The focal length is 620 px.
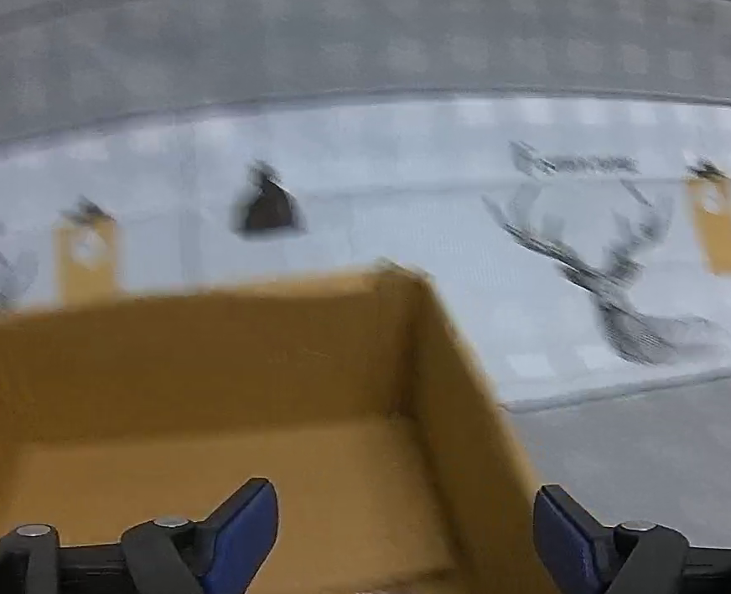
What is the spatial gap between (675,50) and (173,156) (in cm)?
52.2

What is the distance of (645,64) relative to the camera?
0.576 m

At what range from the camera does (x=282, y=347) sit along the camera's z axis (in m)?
0.357

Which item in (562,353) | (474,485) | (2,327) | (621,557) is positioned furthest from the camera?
(562,353)

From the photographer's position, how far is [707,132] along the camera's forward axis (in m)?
0.587

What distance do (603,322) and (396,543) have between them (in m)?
0.312

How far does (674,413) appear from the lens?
1.397ft

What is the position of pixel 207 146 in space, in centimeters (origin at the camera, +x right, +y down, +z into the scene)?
(-14.3, -13.7, 54.2)

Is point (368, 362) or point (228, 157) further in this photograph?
point (228, 157)

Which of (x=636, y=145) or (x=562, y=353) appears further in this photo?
(x=636, y=145)

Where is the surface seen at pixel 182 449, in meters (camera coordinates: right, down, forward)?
(-0.117, 0.095, 0.376)

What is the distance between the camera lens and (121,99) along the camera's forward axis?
0.533m

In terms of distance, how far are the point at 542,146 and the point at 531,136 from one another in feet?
0.048

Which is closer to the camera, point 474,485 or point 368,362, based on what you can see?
point 474,485

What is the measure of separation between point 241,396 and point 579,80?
1.473ft

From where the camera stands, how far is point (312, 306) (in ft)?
1.135

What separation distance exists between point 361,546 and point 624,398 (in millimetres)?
252

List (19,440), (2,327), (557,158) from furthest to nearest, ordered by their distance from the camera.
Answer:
(557,158)
(19,440)
(2,327)

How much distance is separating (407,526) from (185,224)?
0.339 m

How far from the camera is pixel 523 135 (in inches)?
22.37

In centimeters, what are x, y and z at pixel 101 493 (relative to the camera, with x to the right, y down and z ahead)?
(-16.3, 11.6, 34.3)

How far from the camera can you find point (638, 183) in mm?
573

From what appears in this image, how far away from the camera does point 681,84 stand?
0.583m
